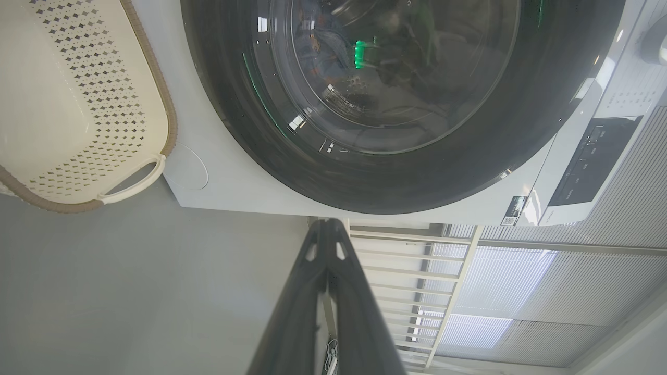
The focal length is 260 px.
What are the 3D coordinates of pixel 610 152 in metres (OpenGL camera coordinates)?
(0.370, 0.039, -0.321)

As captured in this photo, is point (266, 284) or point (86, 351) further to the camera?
point (266, 284)

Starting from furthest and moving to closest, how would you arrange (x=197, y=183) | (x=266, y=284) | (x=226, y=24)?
(x=266, y=284), (x=197, y=183), (x=226, y=24)

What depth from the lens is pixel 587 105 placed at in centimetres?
29.1

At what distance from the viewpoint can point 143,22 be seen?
1.107ft

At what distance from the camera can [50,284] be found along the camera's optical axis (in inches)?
13.17

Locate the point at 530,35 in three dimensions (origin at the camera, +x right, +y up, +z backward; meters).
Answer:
(0.215, 0.159, -0.267)

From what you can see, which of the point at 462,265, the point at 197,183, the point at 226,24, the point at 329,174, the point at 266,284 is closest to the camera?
the point at 226,24

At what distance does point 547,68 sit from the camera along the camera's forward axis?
0.265 m

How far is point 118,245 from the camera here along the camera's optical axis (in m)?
0.438

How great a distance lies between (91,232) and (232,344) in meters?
0.600

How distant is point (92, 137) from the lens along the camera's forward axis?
0.387 metres

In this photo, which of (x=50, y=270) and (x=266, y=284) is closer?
(x=50, y=270)

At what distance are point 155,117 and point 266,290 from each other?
85.1 centimetres

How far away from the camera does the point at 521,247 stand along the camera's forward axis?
4.435 ft

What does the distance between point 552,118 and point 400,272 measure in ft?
4.759

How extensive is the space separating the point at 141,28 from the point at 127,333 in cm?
51.2

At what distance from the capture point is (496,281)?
5.014 ft

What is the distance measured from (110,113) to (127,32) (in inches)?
5.10

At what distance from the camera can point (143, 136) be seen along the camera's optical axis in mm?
382

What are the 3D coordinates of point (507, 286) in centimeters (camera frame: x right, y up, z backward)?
(107.1, -64.5, -153.8)

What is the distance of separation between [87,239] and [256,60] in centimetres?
38.8

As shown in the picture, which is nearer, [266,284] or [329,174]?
[329,174]
